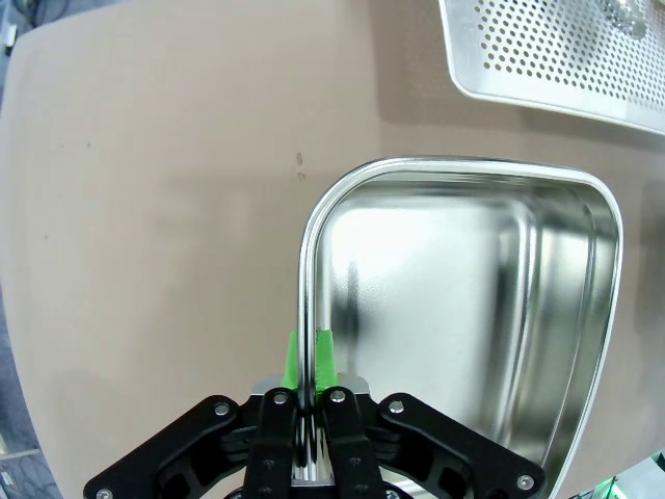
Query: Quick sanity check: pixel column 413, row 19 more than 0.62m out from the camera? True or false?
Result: false
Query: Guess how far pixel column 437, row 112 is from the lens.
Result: ~0.299m
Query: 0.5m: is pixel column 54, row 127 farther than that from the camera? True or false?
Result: false
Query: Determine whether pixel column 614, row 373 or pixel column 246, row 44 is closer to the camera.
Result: pixel column 246, row 44
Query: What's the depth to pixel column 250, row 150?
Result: ~0.291m
